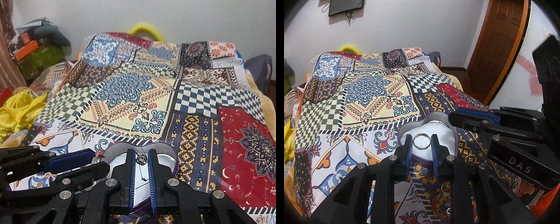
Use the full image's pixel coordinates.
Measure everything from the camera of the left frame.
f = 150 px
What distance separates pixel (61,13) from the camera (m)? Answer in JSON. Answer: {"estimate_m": 1.210}
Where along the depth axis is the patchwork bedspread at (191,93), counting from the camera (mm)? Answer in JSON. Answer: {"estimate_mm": 289}
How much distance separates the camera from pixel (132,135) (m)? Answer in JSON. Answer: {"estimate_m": 0.247}
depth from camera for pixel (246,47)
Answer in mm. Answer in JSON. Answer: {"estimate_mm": 1000}
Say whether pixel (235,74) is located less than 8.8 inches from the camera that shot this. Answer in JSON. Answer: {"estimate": false}
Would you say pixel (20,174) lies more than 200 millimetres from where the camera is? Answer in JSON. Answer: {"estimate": false}
